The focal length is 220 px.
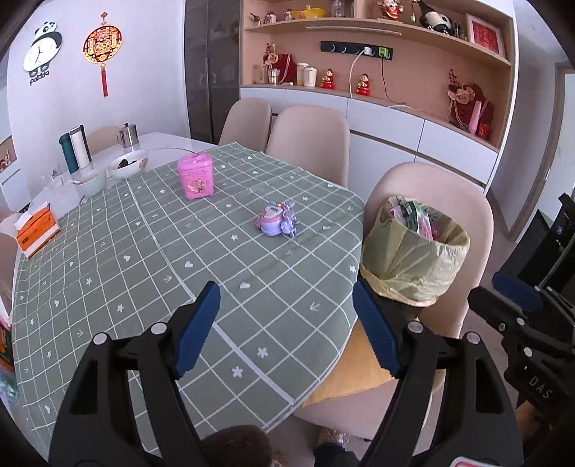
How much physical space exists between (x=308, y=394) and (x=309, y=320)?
0.340 ft

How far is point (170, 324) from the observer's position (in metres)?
0.074

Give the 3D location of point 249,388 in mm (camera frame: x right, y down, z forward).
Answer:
(-41, 183, 204)

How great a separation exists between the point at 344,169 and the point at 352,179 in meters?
0.233

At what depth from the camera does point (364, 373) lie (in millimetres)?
402

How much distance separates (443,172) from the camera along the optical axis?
453 mm

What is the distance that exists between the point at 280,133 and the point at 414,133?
680mm

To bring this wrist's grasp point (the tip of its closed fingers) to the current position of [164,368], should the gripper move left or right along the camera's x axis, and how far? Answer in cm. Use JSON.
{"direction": "left", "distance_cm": 3.8}

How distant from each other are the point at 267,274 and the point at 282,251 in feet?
0.188

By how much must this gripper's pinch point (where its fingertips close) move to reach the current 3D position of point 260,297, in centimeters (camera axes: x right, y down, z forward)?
(-3.5, 6.3, 17.4)

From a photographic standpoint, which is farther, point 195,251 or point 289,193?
point 289,193

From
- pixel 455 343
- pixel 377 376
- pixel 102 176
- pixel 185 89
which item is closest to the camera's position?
pixel 455 343

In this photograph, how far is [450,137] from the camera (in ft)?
2.469

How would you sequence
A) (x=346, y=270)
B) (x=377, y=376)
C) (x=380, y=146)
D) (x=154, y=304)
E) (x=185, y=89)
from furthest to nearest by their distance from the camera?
(x=185, y=89) > (x=380, y=146) > (x=377, y=376) > (x=346, y=270) > (x=154, y=304)

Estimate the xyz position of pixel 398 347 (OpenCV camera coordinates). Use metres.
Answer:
(0.041, 0.043, 0.063)

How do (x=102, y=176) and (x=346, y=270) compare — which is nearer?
(x=346, y=270)

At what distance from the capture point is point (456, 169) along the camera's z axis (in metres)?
0.809

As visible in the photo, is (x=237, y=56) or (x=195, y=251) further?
(x=237, y=56)

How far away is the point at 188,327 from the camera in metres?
0.074

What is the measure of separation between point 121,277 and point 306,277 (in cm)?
32.6

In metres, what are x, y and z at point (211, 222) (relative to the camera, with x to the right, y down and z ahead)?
(-0.150, -0.013, 0.428)

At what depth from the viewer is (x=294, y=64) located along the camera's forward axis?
128.1 centimetres

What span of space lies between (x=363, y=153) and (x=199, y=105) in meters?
1.564

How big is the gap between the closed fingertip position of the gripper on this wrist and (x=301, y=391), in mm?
172

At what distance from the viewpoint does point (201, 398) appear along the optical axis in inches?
7.32

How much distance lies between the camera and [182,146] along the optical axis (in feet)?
2.646

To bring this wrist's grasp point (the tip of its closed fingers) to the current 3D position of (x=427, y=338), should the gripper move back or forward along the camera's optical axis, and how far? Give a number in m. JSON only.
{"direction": "back", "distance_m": 0.068}
